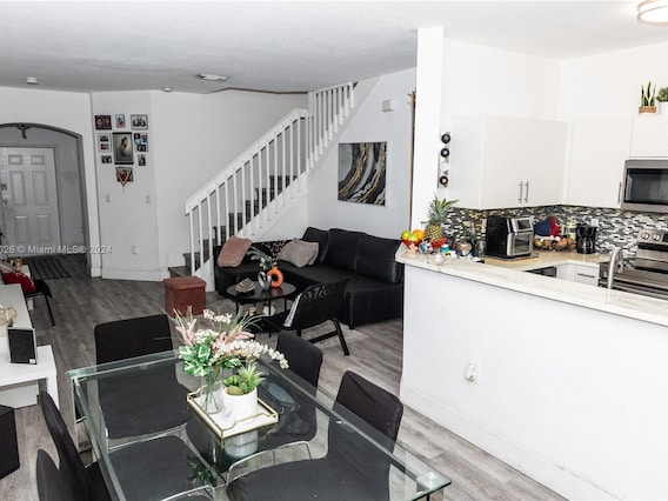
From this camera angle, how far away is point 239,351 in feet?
7.09

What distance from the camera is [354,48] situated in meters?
4.47

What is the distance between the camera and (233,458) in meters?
1.99

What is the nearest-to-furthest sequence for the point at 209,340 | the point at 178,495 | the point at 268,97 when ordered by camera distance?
the point at 178,495, the point at 209,340, the point at 268,97

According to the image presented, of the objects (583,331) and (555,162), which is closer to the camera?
(583,331)

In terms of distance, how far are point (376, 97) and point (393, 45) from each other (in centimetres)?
188

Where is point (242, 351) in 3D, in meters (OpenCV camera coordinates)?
(-0.38, 0.42, 2.16)

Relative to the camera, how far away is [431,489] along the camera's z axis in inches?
71.8

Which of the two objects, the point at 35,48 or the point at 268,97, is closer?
the point at 35,48

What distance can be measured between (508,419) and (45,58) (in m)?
5.07

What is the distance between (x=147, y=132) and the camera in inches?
291

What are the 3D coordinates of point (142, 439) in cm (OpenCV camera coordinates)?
(-80, 79, 217)

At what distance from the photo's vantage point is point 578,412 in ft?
8.80

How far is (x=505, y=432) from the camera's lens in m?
3.08

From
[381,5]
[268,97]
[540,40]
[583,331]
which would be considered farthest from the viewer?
[268,97]

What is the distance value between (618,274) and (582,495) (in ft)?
6.56

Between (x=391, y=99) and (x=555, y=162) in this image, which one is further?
(x=391, y=99)

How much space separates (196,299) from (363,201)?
2.40 meters

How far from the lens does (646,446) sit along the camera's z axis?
2420 mm

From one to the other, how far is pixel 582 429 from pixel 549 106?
327 cm

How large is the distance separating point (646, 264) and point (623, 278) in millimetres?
298

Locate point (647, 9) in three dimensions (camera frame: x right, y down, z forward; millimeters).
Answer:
(1720, -1320, 2818)

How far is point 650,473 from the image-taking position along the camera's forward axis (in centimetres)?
241
